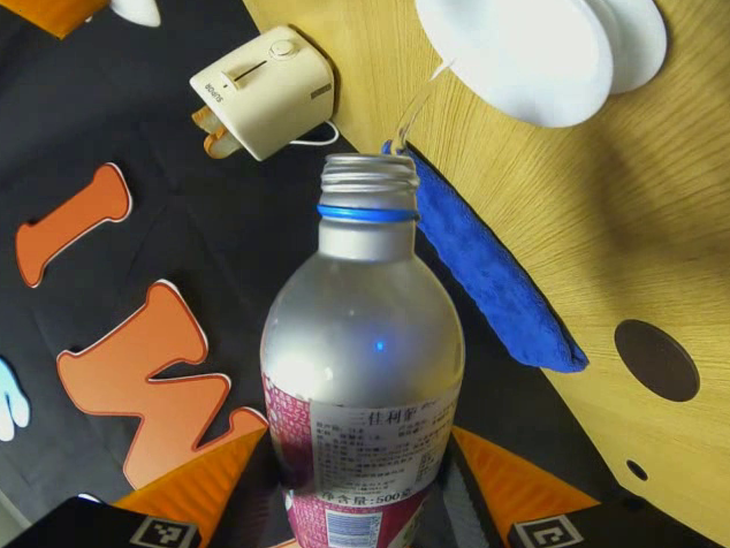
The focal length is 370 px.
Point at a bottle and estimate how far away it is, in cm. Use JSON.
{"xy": [364, 334], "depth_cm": 8.6}
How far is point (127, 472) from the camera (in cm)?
47.2
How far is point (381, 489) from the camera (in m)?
0.095
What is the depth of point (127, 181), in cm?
53.1
